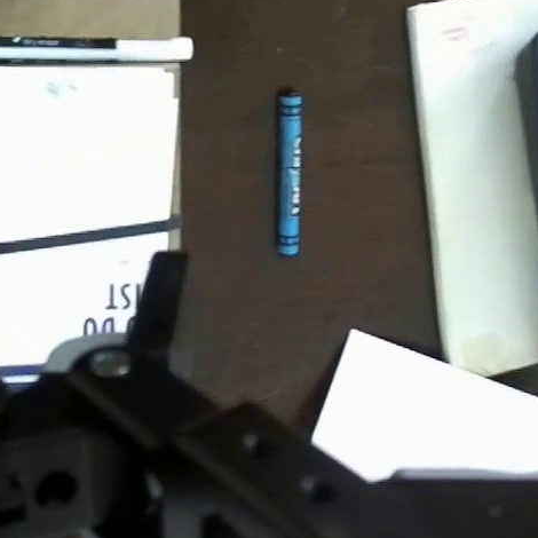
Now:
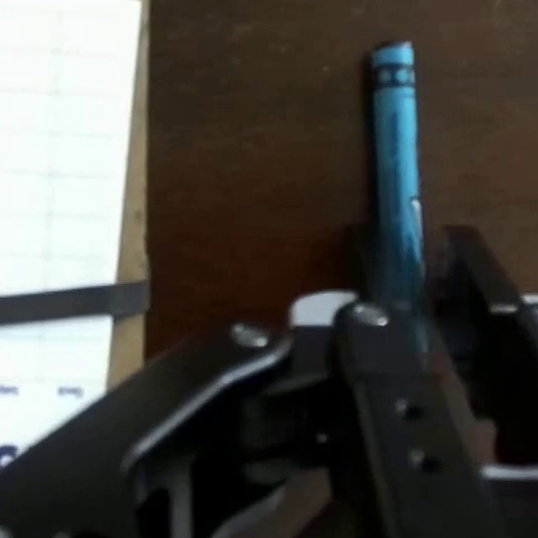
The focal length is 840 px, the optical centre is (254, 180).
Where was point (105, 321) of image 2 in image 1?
[165, 233]
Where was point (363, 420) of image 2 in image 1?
on the gripper
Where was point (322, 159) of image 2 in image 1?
[258, 146]
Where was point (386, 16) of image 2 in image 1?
[292, 74]
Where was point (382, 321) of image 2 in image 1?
on the gripper
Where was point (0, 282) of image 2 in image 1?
[120, 220]
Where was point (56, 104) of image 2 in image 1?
[141, 146]
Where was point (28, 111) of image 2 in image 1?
[129, 149]
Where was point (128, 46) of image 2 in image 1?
[172, 118]
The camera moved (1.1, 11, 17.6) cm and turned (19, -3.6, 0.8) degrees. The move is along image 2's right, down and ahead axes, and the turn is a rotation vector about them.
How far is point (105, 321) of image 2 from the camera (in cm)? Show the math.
Same point in image 1: (165, 233)
Lens distortion: small
With the camera's turn undone = (165, 233) rotated by (-19, 3.6, -0.8) degrees = (216, 530)
Shift in y = 530 - 321 = 209 px
Pixels from centre = 530 - 180 = 350 px
Depth = (focal length * move down - pixels from centre * move ahead) / shift = (840 * 11 - 350 * 17.6) / 209 = (9240 - 6160) / 209 = 3080 / 209 = 14.7 cm
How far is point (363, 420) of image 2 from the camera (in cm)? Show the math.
Same point in image 1: it moves with the camera, so can't triangulate
Depth by eye ≈ 9.5 cm
